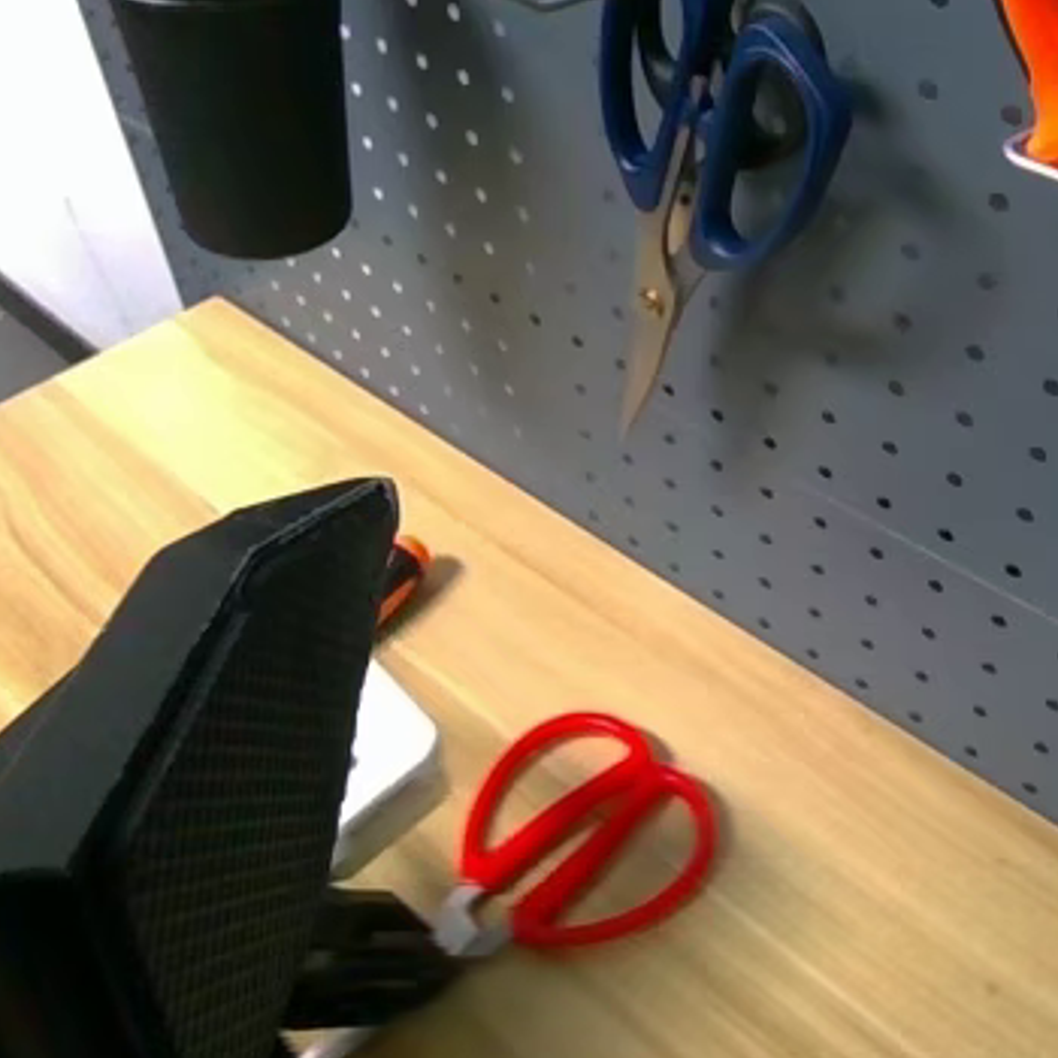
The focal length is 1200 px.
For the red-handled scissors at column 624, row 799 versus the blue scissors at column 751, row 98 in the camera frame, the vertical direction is down.
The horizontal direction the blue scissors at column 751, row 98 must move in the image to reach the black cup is left.
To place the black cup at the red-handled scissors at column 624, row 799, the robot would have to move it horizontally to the right in the image.
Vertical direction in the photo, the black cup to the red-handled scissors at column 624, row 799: down.
